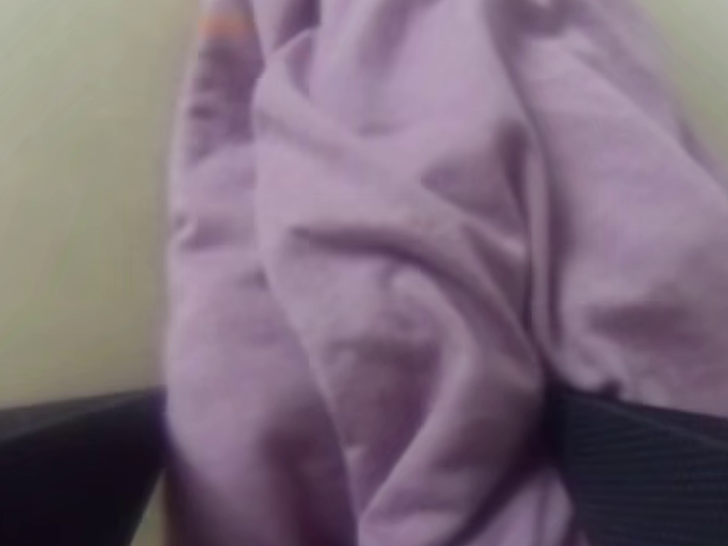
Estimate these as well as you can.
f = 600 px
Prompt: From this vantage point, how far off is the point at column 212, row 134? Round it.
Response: roughly 5 inches

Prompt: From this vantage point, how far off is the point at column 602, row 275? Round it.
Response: roughly 4 inches

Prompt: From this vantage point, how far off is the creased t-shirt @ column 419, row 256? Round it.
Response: roughly 4 inches

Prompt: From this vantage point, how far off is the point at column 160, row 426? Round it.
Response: roughly 4 inches

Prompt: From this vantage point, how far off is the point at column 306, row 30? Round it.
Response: roughly 5 inches

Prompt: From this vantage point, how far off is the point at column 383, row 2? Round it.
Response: roughly 5 inches

